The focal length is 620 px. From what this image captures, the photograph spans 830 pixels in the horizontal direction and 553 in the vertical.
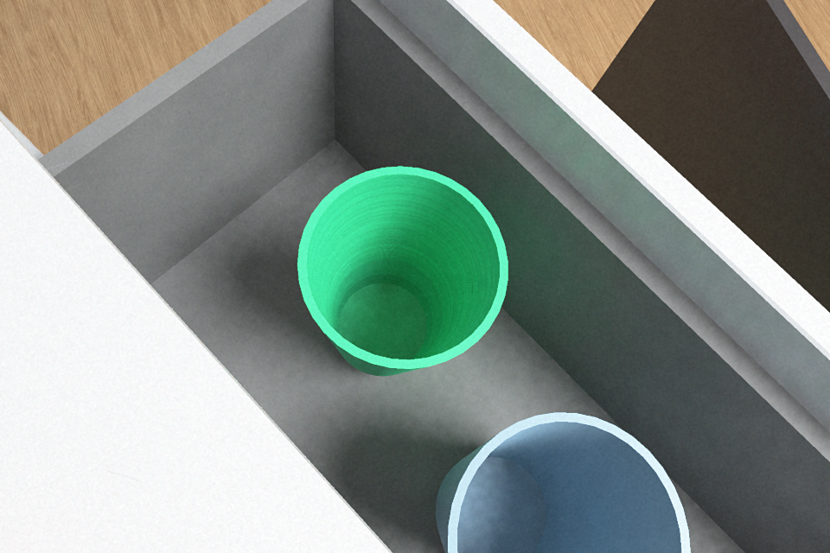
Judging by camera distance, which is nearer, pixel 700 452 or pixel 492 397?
pixel 700 452

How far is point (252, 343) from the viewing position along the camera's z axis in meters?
0.309

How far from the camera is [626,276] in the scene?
0.217m

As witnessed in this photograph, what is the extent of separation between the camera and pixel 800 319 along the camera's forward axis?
183 mm

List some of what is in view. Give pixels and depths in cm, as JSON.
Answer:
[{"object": "cup", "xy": [402, 270], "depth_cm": 30.2}]

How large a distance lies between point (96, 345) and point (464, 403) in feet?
0.662

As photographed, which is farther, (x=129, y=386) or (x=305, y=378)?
(x=305, y=378)

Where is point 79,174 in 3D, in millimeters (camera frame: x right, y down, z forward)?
(-111, -34, 206)

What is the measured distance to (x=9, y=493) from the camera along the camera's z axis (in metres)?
0.133

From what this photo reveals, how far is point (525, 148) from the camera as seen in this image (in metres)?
0.221

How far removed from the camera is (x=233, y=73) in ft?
0.744

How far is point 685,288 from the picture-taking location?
0.210m

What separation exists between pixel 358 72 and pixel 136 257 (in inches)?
5.06

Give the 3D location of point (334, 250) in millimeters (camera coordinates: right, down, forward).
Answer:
(-32, -11, 248)

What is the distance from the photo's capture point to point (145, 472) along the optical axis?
137mm

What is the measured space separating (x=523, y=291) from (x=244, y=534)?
0.187m

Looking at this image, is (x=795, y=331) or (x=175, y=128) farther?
(x=175, y=128)

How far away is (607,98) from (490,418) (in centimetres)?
83.5
